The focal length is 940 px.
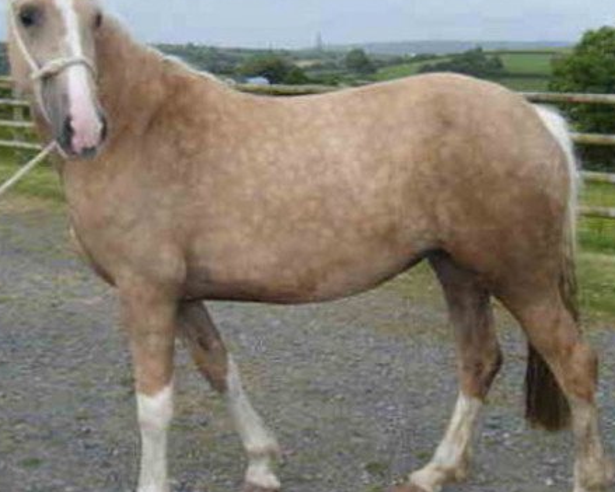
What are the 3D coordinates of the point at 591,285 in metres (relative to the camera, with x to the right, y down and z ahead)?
(2.20, 0.30, 7.22)

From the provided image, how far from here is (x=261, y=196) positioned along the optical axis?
3381 millimetres

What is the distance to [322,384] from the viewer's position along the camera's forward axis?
519 centimetres

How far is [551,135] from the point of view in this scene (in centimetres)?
347

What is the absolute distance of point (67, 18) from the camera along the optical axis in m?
2.99

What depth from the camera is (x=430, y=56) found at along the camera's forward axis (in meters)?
20.8

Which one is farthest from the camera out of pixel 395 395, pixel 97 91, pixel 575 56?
pixel 575 56

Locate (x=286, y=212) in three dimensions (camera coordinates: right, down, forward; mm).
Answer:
(-75, -121, 3379)

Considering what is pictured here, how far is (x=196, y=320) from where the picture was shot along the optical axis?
3786mm

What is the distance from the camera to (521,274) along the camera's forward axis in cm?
342

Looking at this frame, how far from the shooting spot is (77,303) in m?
6.97

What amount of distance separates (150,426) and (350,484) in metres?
0.98

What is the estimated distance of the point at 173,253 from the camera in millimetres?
3311

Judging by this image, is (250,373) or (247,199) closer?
(247,199)

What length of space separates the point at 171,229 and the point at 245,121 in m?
0.51

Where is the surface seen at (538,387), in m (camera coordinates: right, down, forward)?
(0.97, 0.59, 3.93)

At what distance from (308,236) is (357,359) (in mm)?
2348

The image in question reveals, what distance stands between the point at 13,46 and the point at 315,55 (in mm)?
15580

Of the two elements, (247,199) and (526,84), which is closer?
(247,199)

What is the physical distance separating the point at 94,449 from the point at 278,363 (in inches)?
58.5

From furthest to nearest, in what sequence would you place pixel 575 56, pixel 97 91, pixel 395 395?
1. pixel 575 56
2. pixel 395 395
3. pixel 97 91

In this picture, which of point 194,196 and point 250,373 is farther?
point 250,373

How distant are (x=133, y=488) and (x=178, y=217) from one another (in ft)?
4.31
